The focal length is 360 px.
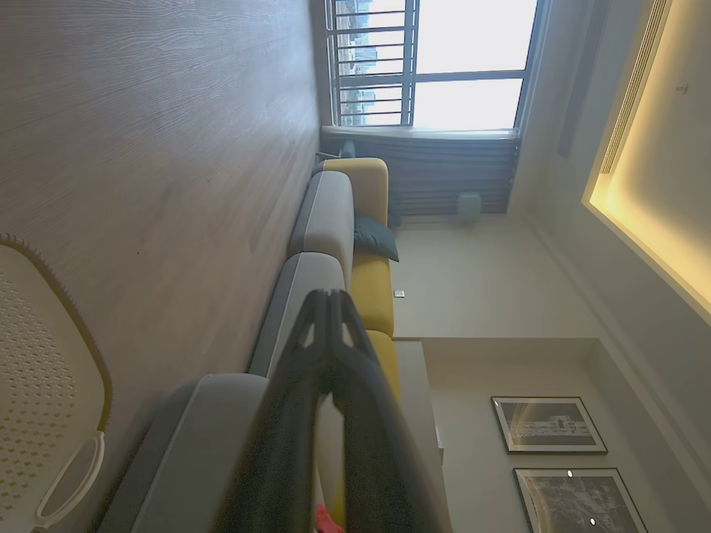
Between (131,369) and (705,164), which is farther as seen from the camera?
(705,164)

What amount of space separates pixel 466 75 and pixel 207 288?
3.92m

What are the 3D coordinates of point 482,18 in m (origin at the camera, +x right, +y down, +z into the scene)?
(1.294, -2.537, 3.621)

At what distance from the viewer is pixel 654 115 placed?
2.87m

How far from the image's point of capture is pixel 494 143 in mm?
3662

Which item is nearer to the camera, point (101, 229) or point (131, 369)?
point (101, 229)

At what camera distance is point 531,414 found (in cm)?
235.1

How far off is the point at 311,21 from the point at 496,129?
2328mm

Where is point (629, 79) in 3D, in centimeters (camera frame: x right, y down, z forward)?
(222.3, -151.8, 290.4)

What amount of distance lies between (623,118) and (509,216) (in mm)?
1348

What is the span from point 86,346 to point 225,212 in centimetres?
85.9

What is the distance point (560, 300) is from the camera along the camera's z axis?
2888 millimetres

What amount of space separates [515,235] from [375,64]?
2.27 m

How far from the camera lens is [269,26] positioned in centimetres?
178.9

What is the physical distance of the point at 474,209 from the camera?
3.68m

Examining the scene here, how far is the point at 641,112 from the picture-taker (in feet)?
9.80

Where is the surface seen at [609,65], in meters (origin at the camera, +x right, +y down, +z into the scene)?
(2.265, -1.799, 3.196)

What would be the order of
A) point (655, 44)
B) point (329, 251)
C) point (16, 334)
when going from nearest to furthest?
point (16, 334) → point (329, 251) → point (655, 44)

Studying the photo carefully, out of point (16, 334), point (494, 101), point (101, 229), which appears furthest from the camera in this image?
point (494, 101)

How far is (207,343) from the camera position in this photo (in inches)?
42.60

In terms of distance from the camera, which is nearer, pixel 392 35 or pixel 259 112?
pixel 259 112

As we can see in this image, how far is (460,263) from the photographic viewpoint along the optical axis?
3.30 meters

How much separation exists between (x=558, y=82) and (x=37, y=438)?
455.7 centimetres
